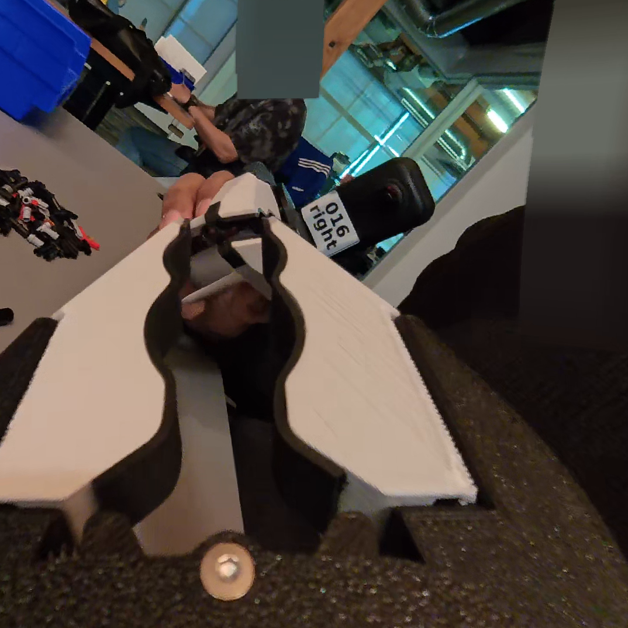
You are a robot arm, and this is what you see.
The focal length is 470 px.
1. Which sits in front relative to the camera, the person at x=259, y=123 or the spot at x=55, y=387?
The spot at x=55, y=387.
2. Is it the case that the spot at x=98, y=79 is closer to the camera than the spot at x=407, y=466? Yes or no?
No.
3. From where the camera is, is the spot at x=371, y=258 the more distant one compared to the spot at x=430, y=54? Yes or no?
Yes.
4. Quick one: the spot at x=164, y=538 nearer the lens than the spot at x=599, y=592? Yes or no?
No.
